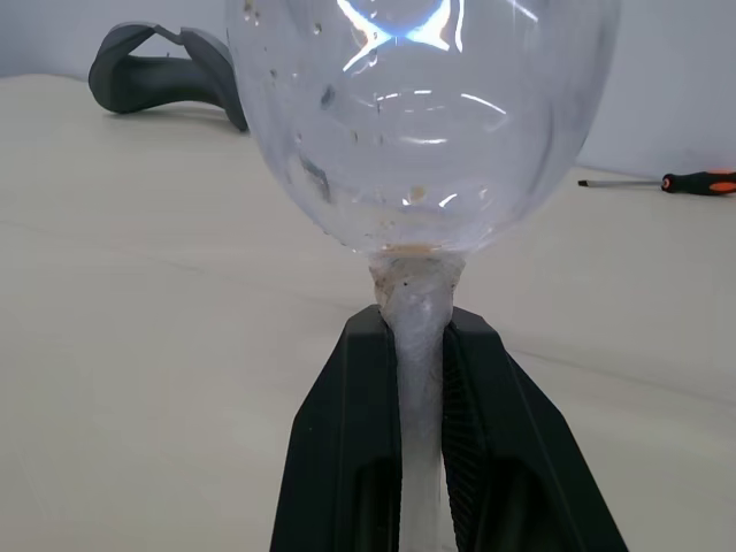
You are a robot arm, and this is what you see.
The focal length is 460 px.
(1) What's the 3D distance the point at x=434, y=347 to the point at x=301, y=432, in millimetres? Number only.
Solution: 29
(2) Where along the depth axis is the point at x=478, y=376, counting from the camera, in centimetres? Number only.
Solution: 6.9
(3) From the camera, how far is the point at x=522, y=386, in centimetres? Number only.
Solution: 6.8
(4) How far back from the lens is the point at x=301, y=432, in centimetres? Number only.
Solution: 6.3
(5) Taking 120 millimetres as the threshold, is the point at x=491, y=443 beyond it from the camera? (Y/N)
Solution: N
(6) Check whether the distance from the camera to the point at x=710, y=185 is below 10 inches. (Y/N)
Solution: N
